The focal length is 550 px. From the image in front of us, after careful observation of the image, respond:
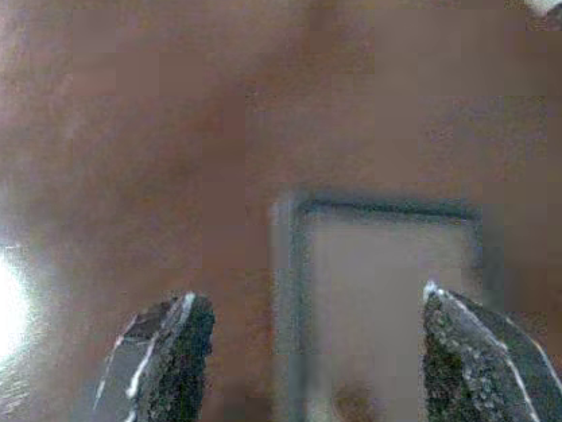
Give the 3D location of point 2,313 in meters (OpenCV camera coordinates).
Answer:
(-0.067, 0.024, 0.124)

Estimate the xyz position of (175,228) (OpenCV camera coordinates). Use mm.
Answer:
(-28, 5, 145)

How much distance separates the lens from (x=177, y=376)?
0.082 meters

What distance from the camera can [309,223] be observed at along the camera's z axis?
15.1cm

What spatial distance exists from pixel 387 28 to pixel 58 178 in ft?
0.422

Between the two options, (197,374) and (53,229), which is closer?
(197,374)

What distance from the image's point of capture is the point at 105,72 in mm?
171

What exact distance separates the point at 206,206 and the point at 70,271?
0.040 m

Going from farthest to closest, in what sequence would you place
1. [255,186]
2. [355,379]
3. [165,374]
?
[255,186], [355,379], [165,374]

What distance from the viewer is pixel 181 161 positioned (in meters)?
0.157

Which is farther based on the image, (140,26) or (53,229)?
(140,26)

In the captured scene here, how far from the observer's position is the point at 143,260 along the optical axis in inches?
5.46

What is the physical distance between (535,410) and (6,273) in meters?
0.118

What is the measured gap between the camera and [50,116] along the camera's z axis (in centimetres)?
15.9

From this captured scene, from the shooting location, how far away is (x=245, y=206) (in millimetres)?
152

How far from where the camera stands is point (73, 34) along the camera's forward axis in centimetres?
17.8

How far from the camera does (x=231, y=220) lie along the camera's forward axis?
0.489 feet

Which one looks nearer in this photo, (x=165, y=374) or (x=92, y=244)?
(x=165, y=374)

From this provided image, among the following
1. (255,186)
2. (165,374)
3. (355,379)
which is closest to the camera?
(165,374)

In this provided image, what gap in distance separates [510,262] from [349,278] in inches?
1.88

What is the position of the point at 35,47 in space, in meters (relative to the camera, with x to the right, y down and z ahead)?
(-0.078, -0.052, 0.172)

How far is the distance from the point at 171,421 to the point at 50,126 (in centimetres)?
11.0

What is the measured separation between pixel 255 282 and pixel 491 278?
65 mm
